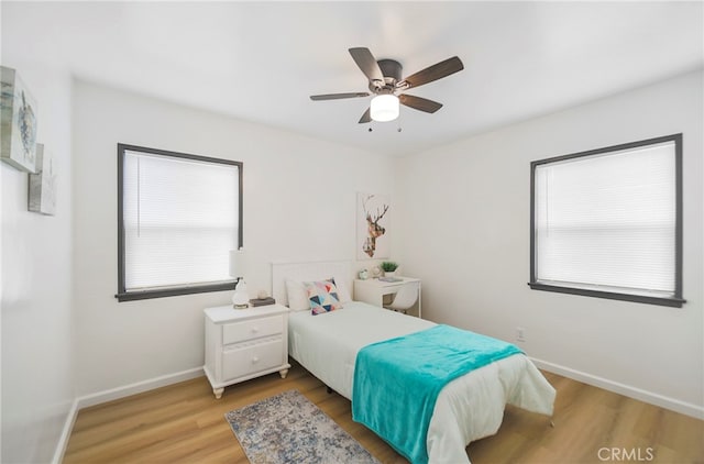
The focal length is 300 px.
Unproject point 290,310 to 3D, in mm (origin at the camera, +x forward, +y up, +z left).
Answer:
(3291, -877, 681)

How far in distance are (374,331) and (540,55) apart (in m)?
2.40

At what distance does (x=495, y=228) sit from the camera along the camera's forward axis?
3459 mm

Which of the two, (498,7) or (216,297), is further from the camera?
(216,297)

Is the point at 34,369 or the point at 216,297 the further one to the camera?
the point at 216,297

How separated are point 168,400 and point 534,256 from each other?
371cm

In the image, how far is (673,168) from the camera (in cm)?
236

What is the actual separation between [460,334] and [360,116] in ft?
7.47

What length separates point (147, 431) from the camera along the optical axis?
6.86 ft

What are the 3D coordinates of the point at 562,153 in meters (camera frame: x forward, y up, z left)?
(2.93, 0.78, -2.09)

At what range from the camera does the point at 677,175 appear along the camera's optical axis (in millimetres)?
2324

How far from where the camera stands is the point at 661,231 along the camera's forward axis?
2.42m

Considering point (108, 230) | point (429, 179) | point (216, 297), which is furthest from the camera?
point (429, 179)

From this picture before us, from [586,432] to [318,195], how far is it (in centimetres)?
329

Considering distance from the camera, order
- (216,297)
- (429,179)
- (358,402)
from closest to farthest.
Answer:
(358,402) < (216,297) < (429,179)

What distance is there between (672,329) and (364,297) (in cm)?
290

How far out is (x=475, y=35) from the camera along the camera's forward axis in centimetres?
182

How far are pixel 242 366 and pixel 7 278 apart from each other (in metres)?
1.89

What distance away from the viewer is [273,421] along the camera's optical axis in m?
2.20

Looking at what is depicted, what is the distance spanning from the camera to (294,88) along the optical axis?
247 centimetres

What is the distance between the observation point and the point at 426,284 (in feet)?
14.0

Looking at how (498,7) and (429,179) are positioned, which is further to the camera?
(429,179)

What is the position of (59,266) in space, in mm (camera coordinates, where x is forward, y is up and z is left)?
(1883, -221, 1863)
